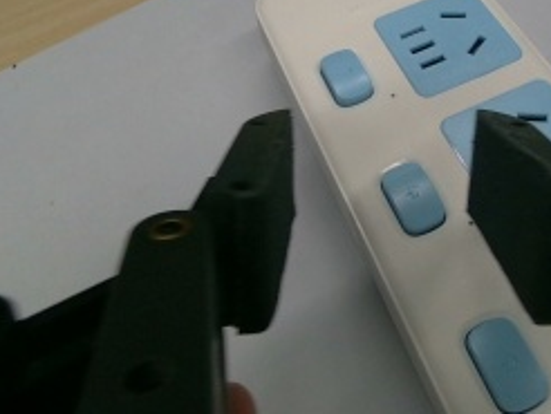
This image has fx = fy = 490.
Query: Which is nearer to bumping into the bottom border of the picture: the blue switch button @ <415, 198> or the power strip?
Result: the blue switch button
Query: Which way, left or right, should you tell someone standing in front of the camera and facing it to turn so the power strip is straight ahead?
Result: left
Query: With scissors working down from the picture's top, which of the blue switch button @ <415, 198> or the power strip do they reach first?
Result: the power strip
